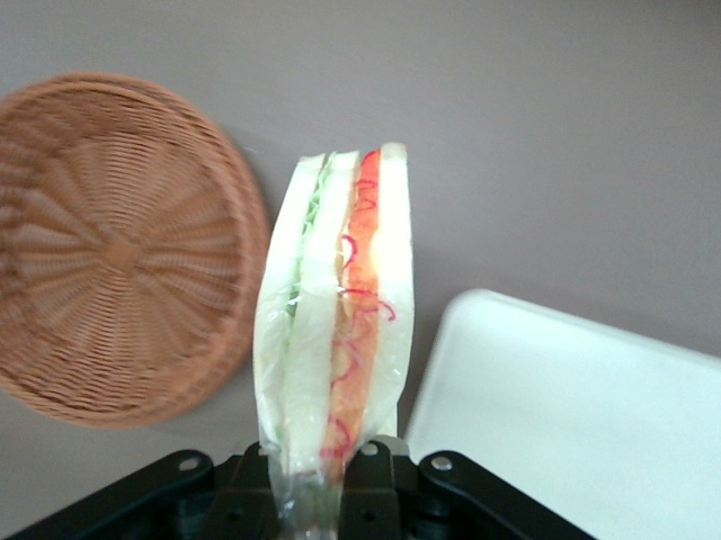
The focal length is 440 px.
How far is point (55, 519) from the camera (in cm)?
9.1
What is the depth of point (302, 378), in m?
0.126
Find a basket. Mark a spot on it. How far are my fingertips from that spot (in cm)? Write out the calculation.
Where the fingertips would meet: pixel (331, 415), depth ≈ 16.3 cm
Basket: pixel (133, 224), depth ≈ 39.6 cm
Forward = object depth - fingertip depth = 39.6 - 16.3 = 23.3 cm
Right of the fingertips ≈ -19.7 cm
Down from the fingertips ≈ -9.9 cm
Straight-line distance = √(forward² + right² + down²) = √(23.3² + (-19.7)² + (-9.9)²) = 32.1 cm
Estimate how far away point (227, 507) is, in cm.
8.7
